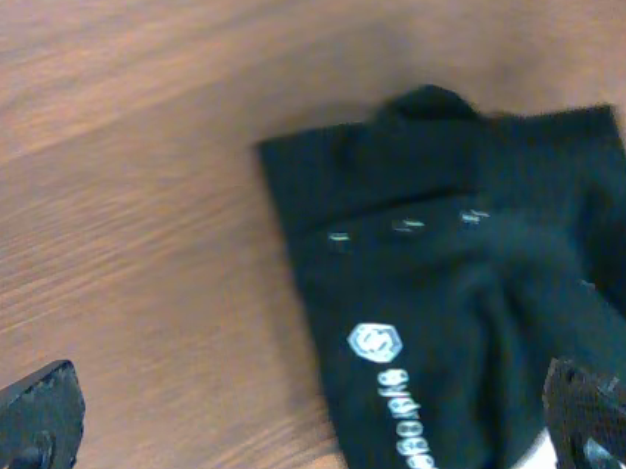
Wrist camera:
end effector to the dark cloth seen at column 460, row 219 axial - 17.9 cm
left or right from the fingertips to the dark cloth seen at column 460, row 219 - right
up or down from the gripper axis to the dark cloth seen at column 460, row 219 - down
